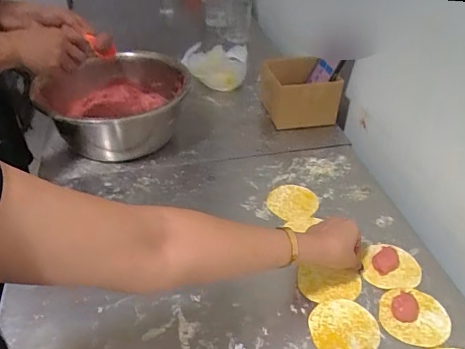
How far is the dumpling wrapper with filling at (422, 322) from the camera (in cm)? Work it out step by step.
Edge pixels: (378, 318), (450, 319)
Physical size ~ 9.2 cm
Apparent size = sqrt((450 - 378)**2 + (319 - 318)**2) = 72 px
Focal length ~ 420 px
Distance from the camera = focal length * physical size / apparent size = 420 * 9.2 / 72 = 53.7 cm
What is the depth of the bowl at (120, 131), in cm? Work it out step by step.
Edge pixels: (29, 92), (188, 92)
Physical size ~ 32.5 cm
Apparent size = 188 - 29 = 159 px
Distance from the camera = focal length * physical size / apparent size = 420 * 32.5 / 159 = 85.8 cm
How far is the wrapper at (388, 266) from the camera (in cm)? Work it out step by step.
Edge pixels: (361, 272), (422, 272)
Physical size ~ 8.5 cm
Apparent size = 422 - 361 = 61 px
Distance from the camera = focal length * physical size / apparent size = 420 * 8.5 / 61 = 58.5 cm
